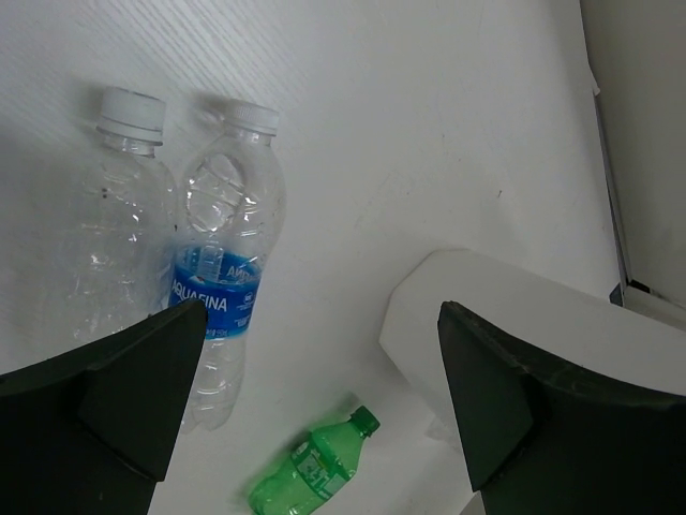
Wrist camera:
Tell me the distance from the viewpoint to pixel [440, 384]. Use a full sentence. The camera sees pixel [440, 384] at a depth of 369 mm.
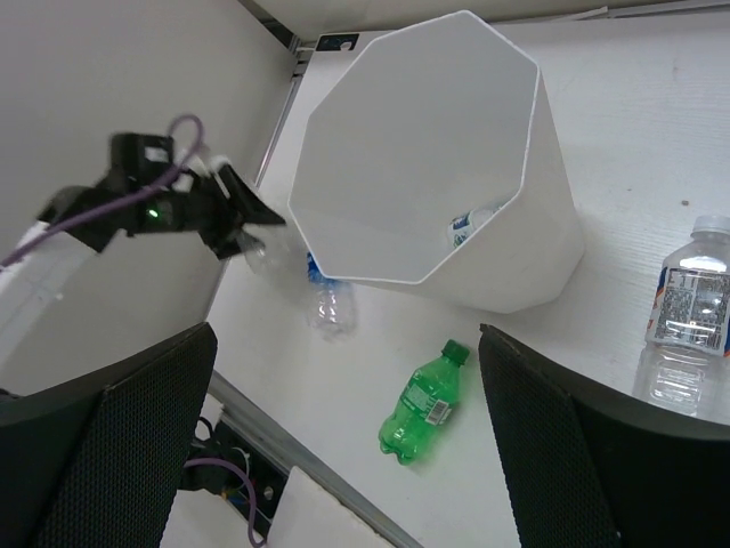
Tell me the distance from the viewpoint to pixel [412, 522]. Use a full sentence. The camera sees pixel [412, 522] at a depth of 563 mm.
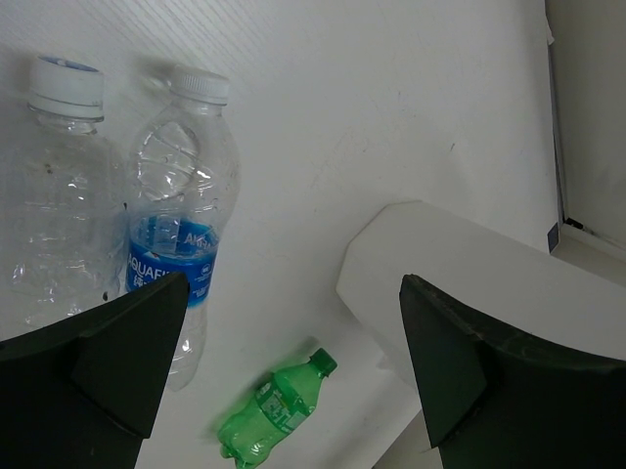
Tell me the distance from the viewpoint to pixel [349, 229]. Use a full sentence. The camera sees pixel [349, 229] at a depth of 411 mm.
